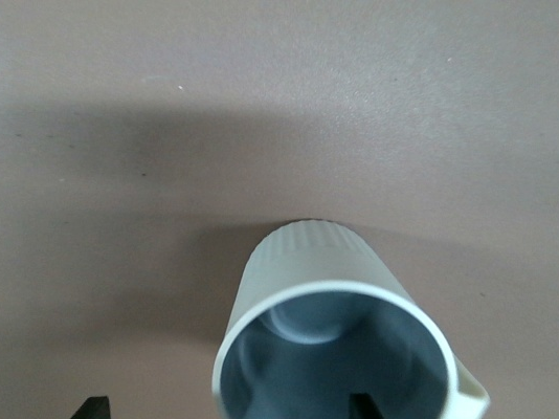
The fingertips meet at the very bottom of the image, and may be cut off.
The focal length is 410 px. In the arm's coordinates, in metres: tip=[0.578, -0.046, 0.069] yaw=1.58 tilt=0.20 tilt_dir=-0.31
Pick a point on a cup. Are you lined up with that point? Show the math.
Cup: pixel (326, 327)
Where the gripper would land: (231, 400)
Offset right in the image ≈ 0.046 m
Offset up in the image ≈ -0.005 m, ignoring height (the point only appears above the landing spot because of the viewpoint)
Image right, in the arm's axes = (cos(yaw), sin(yaw)) = (cos(1.58), sin(1.58)) = (-0.009, 1.000)
Image up, in the arm's axes = (-sin(yaw), cos(yaw)) = (-1.000, -0.009)
Move = offset right × image right + offset up × image up = 0.046 × (-0.009, 1.000) + (-0.005) × (-1.000, -0.009) = (0.005, 0.046) m
Target = tip + move = (0.578, -0.046) + (0.005, 0.046) = (0.583, 0.000) m
Length of the move = √(0.005² + 0.046²) = 0.046 m
Lined up (within 0.02 m)? 0.046 ≥ 0.02, so no
